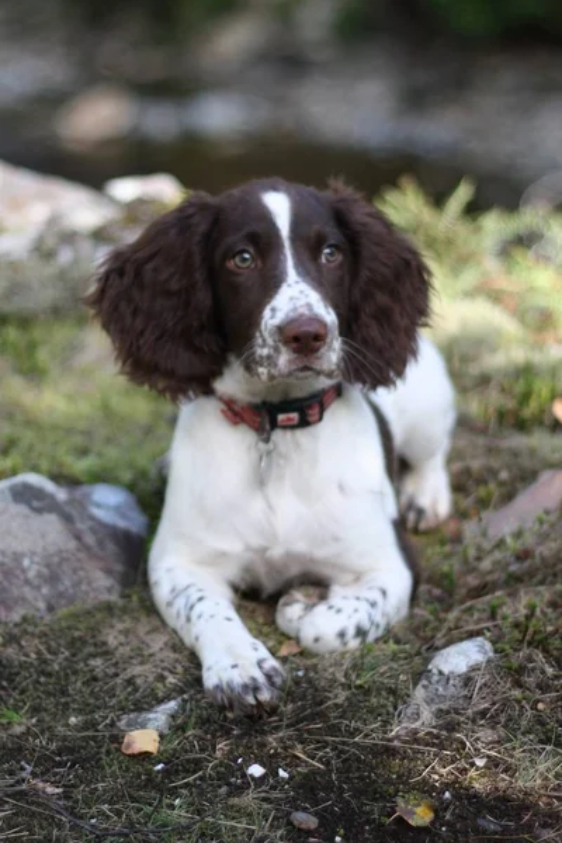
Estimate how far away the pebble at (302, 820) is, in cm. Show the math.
Edges: (289, 816), (318, 825)
Physical size: about 6.1 cm
Size in the image = sqrt((318 - 289)^2 + (825 - 816)^2) = 30 px
Focal length: about 1180 px
Depth = focal length * physical size / size in the image = 1180 * 6.1 / 30 = 239.9 cm
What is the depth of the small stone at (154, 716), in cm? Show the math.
Edges: (117, 725), (183, 703)
Physical size: about 16.7 cm
Size in the image = sqrt((183 - 117)^2 + (725 - 703)^2) = 70 px
Depth = focal length * physical size / size in the image = 1180 * 16.7 / 70 = 281.5 cm
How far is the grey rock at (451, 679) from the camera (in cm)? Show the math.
Edges: (480, 637), (400, 733)
Physical size: about 30.7 cm
Size in the image = sqrt((480 - 400)^2 + (733 - 637)^2) = 125 px
Depth = focal length * physical size / size in the image = 1180 * 30.7 / 125 = 289.8 cm
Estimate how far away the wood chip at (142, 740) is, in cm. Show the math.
Edges: (121, 743), (159, 743)
Physical size: about 8.6 cm
Size in the image = 159 - 121 = 38 px
Depth = focal length * physical size / size in the image = 1180 * 8.6 / 38 = 267.1 cm
